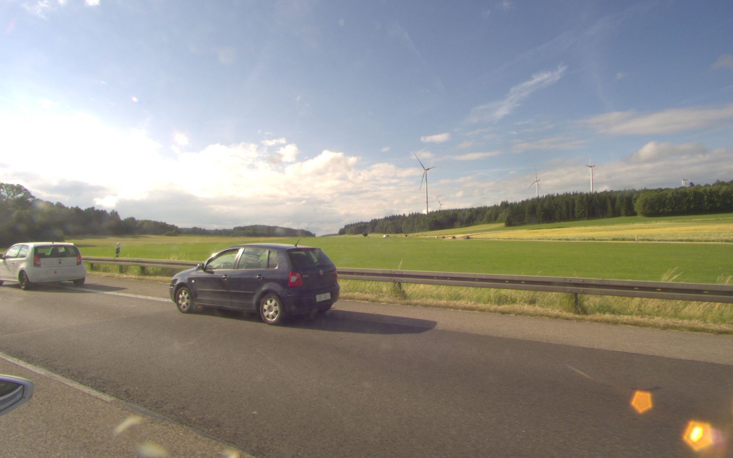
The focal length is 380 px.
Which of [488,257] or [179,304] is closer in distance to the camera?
[179,304]

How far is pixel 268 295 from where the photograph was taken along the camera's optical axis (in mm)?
7004

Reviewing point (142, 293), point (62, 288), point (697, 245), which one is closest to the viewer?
point (142, 293)

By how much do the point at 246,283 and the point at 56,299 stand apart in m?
6.36

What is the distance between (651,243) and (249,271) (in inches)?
3500

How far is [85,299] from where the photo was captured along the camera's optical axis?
9.69 metres

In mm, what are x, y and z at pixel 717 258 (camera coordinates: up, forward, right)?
(-3198, 41918, 39175)

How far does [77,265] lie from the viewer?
1272cm

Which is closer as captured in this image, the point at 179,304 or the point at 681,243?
the point at 179,304

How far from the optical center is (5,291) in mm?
11257

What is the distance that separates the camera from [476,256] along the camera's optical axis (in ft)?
185

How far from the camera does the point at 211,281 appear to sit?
7530 millimetres

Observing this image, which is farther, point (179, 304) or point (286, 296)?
point (179, 304)

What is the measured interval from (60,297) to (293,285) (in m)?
7.68

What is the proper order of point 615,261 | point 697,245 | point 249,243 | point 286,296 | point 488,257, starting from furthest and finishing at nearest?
point 697,245 → point 488,257 → point 615,261 → point 249,243 → point 286,296

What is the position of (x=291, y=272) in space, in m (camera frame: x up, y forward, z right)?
(-0.74, 6.67, -1.33)

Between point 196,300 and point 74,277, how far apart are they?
791 centimetres

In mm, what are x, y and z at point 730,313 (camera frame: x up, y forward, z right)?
(-1916, 8848, 8581)

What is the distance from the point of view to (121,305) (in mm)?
8922

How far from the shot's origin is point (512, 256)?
56.3 m

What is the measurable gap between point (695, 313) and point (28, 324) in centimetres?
1517

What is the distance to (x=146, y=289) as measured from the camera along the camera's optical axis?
1173 cm

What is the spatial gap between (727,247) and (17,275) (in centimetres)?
8174
